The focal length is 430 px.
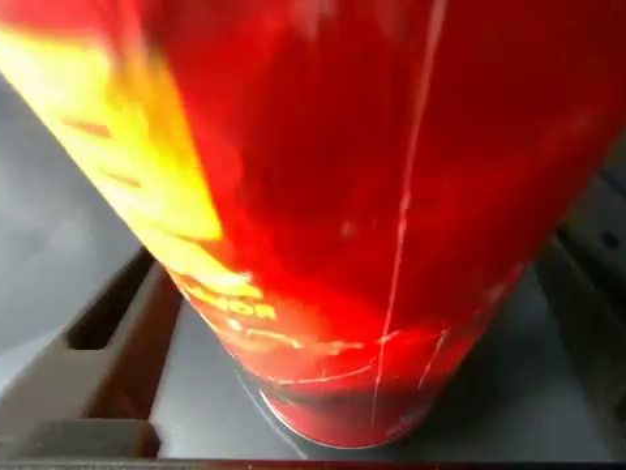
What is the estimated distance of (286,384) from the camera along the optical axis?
0.084 m

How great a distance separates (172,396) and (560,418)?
0.451 ft

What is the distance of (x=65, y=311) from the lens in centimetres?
18.6

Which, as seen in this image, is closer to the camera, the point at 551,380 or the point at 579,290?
the point at 579,290

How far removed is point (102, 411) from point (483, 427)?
121 millimetres

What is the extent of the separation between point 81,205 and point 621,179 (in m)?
0.232

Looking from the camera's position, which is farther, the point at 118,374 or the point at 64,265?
the point at 64,265

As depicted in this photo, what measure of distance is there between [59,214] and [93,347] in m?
0.167

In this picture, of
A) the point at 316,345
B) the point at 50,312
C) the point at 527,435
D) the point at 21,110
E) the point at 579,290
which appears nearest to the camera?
the point at 316,345

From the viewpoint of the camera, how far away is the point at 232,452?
0.471 feet

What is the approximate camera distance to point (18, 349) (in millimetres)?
178

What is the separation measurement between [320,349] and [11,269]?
0.643ft

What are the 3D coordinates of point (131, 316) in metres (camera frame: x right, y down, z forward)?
(-0.035, 0.016, 0.084)

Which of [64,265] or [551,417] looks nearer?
[551,417]

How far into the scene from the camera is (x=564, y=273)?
9.6 cm

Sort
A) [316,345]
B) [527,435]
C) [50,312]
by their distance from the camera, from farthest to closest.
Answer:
[50,312] → [527,435] → [316,345]

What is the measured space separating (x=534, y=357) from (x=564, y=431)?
0.084ft

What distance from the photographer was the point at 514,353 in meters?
0.153

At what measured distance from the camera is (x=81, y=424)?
6.2cm

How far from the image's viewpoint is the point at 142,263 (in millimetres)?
98

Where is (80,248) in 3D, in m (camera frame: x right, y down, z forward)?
(-0.110, 0.007, 0.205)

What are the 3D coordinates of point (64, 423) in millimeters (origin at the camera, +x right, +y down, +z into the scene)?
(-35, 27, 62)

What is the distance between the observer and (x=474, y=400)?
0.475 ft
